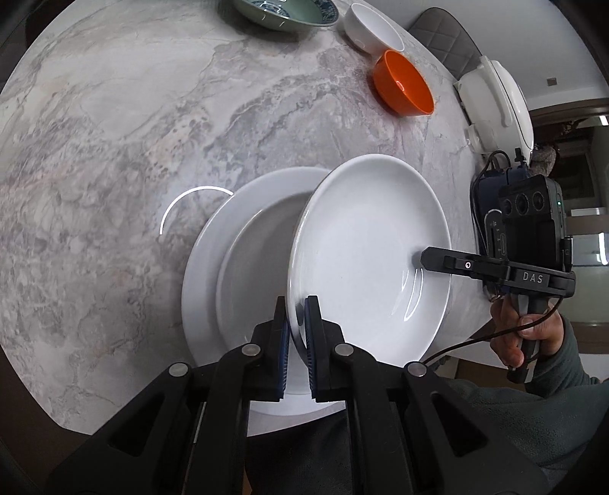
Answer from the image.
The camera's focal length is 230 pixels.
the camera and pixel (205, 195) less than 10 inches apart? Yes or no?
Yes
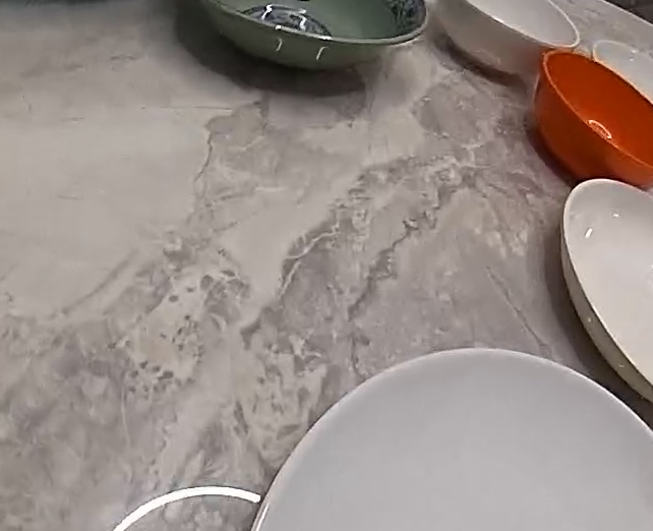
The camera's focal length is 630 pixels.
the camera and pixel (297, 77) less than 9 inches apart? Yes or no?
No
